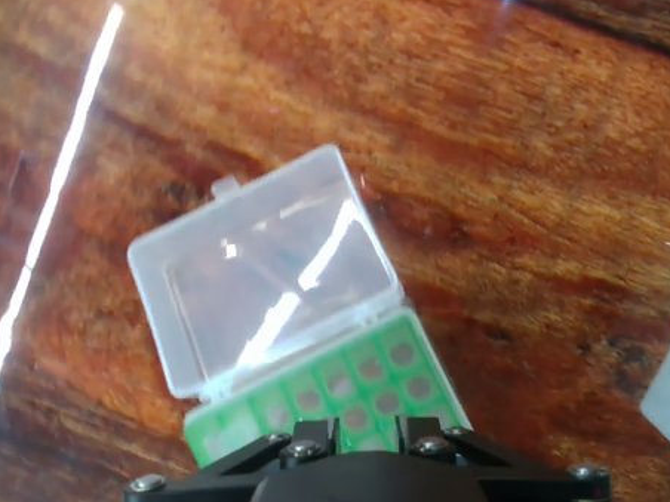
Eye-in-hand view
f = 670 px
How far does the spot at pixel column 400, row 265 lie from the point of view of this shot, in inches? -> 17.6
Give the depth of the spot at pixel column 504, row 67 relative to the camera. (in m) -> 0.433
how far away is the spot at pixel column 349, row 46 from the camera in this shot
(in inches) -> 17.5
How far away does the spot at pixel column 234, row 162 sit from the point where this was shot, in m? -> 0.456
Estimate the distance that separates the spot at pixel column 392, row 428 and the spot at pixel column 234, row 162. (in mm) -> 223
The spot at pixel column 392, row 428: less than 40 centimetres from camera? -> yes
